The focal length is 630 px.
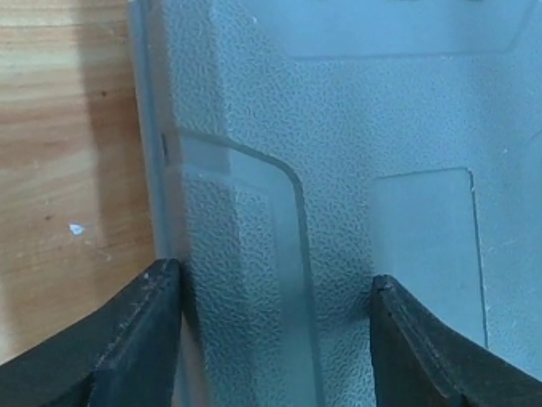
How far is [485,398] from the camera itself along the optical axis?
0.248ft

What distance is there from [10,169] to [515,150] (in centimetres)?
13.4

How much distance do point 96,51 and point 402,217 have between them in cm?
9.4

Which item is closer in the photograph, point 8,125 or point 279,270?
point 279,270

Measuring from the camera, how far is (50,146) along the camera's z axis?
0.550ft

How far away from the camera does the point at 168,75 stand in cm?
13.7

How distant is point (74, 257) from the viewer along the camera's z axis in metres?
0.17

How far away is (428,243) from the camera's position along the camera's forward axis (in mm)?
154

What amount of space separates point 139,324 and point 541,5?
0.14 metres

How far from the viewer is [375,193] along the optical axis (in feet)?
0.49

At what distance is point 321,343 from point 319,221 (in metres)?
0.03

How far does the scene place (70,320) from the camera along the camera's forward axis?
0.555ft

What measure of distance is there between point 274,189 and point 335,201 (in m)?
0.01

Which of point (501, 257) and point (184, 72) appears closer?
point (184, 72)

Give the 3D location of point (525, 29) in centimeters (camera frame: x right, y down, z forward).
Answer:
(6.9, -4.7, 16.7)

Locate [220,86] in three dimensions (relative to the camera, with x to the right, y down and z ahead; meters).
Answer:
(-0.011, -0.025, 0.136)

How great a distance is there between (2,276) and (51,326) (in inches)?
0.73

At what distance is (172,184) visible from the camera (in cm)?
13.8

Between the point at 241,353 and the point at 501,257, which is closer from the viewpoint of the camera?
the point at 241,353

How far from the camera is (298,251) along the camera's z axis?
0.14 meters

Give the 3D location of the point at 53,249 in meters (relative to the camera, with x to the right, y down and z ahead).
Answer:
(-0.058, 0.012, 0.168)
